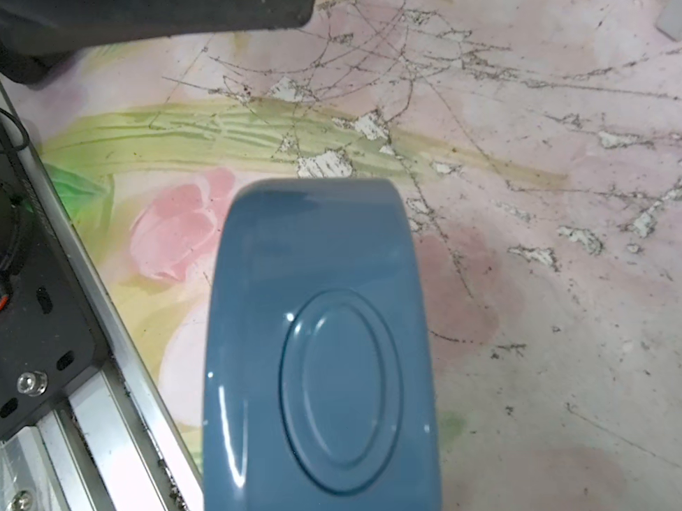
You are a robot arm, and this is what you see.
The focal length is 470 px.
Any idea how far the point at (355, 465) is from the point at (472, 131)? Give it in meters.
0.185 m
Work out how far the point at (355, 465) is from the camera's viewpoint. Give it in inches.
2.9 in
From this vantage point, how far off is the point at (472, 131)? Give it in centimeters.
22.7 cm
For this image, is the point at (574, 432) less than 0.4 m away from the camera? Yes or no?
Yes
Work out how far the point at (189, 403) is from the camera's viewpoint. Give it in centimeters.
21.1 cm
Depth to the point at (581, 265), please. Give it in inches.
7.8 in
